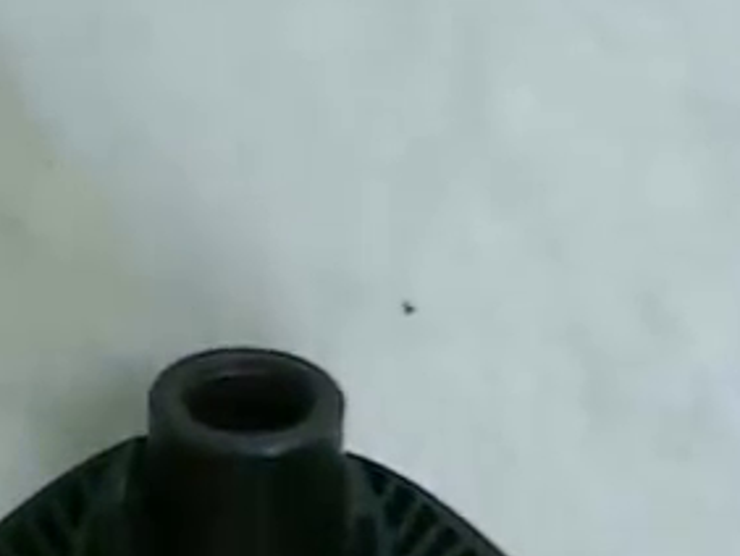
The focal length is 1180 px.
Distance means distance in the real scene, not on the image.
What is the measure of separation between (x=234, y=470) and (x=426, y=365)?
4.0 centimetres

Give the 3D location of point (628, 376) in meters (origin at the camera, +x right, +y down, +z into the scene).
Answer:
(0.032, 0.012, 0.151)

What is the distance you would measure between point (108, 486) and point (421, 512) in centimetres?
3.2

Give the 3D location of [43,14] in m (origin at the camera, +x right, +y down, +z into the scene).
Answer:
(-0.035, -0.029, 0.128)

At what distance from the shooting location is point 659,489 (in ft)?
0.51

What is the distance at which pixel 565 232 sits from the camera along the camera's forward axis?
143 mm

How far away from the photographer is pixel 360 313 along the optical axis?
5.69 inches

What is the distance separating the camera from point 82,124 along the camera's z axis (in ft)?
0.44

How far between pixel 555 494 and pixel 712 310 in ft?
0.10

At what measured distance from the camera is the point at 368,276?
0.14 m

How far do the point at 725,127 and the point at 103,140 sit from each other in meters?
0.07

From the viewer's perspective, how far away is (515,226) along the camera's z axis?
5.59 inches

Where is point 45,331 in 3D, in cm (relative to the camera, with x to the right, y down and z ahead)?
(-3.9, 0.6, 14.0)

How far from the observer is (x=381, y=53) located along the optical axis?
0.13 metres

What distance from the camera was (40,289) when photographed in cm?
13.9

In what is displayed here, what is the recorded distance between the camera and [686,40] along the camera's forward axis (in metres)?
0.14

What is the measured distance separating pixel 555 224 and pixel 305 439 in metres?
0.04

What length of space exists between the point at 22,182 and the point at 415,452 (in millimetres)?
59
